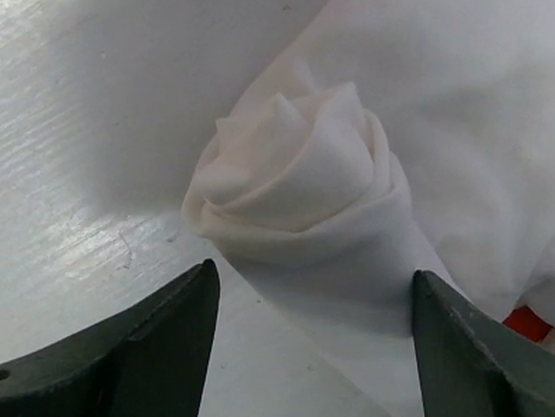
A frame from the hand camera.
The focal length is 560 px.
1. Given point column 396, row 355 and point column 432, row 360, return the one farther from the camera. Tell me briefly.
Point column 396, row 355, I'd say.
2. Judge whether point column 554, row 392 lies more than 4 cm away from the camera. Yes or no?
Yes.
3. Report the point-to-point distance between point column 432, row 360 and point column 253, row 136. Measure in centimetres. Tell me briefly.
Estimated: 6.8 cm.
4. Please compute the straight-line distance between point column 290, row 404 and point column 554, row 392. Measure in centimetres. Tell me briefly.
About 16.6 cm apart.
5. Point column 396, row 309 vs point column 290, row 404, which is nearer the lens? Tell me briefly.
Point column 396, row 309 is nearer the lens.
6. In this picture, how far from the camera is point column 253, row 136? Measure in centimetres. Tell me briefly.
Approximately 14.0 cm.
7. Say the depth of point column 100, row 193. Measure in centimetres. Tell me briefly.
I'd estimate 16.5 cm.
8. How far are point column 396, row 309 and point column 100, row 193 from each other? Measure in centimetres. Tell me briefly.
It's about 9.2 cm.
